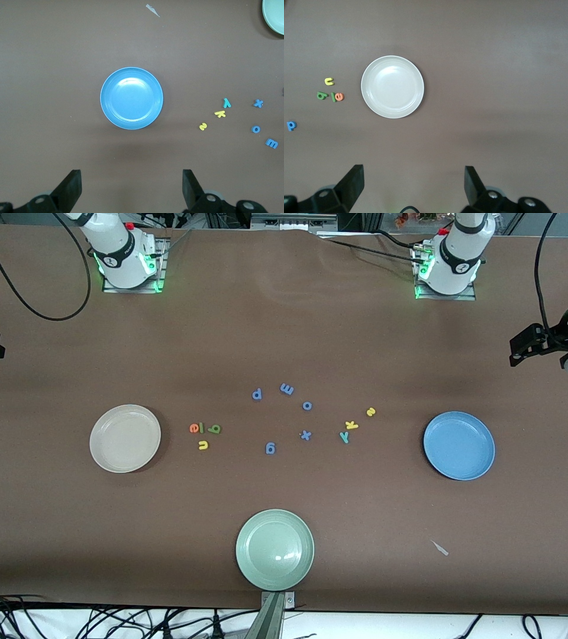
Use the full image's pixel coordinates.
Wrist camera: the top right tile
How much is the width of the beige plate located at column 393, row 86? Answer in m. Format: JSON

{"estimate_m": 0.201}

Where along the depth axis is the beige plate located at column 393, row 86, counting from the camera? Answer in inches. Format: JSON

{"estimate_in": 22.1}

